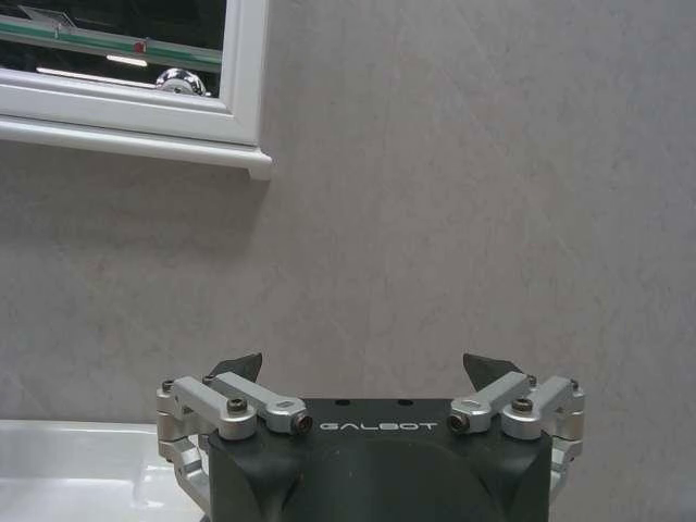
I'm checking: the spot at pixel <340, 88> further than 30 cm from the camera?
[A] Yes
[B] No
[A]
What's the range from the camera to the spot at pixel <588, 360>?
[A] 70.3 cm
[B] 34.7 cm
[A]
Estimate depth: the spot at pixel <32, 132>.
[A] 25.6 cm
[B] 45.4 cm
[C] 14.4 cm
[B]
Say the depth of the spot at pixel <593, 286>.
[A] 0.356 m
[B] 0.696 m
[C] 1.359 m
[B]
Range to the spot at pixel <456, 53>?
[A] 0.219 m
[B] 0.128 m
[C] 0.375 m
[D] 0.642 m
[D]
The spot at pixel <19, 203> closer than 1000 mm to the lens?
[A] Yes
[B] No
[A]
